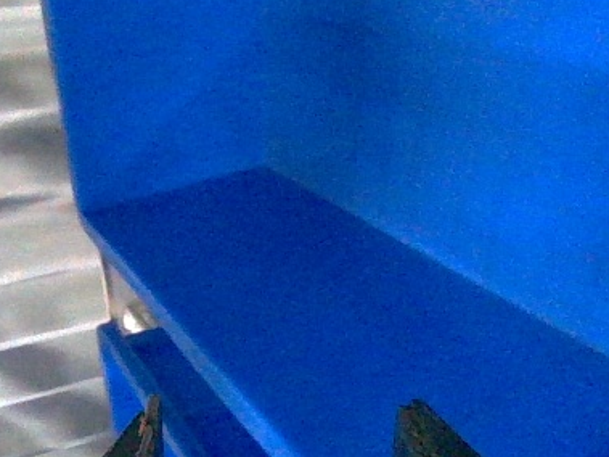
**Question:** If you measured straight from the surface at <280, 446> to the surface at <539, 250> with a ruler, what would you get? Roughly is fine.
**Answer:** 18 cm

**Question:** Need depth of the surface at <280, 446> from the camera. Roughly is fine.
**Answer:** 28 cm

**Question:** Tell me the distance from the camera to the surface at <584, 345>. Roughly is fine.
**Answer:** 34 cm

